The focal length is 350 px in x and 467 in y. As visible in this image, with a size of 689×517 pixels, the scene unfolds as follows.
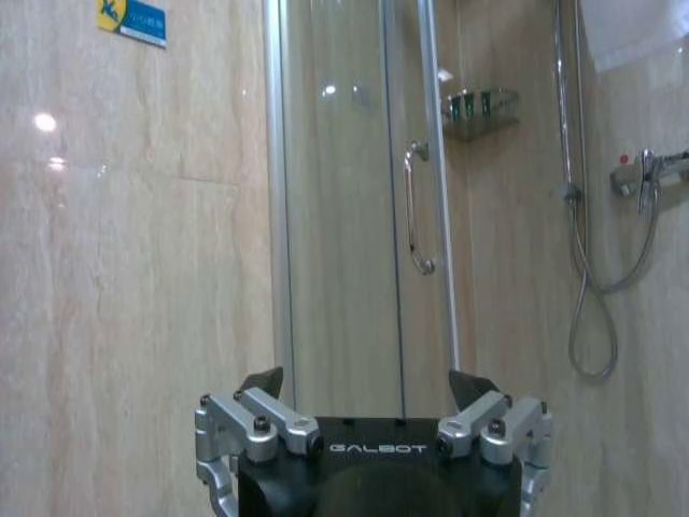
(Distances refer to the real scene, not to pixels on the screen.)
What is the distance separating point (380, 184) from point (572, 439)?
945mm

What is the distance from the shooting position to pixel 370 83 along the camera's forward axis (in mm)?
646

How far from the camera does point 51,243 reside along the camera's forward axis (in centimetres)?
61.9

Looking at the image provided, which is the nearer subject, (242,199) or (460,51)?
(242,199)

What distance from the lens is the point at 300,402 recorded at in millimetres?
819

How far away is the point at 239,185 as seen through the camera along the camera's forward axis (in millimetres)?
828

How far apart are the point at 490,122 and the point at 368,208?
85.3 centimetres

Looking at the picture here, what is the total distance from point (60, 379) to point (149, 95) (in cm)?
43.3

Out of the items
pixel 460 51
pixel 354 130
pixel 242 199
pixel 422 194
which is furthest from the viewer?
pixel 460 51

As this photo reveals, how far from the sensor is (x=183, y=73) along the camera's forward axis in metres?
0.77

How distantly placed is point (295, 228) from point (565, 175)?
849 mm

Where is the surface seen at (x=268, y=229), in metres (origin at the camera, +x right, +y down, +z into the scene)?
(-0.189, -0.056, 0.864)

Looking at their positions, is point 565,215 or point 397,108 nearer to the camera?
point 397,108

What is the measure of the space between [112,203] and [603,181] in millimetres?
1276

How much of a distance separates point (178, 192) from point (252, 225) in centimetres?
16.8

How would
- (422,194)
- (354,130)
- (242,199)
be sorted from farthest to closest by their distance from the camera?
(242,199) > (354,130) > (422,194)

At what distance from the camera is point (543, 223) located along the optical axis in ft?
3.84

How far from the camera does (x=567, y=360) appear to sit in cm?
110.3

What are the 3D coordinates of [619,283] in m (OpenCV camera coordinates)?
(0.789, 0.051, 1.012)

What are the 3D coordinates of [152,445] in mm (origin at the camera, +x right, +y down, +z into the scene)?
(-379, 272, 691)

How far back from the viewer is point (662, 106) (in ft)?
3.16

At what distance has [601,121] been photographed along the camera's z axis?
1064mm
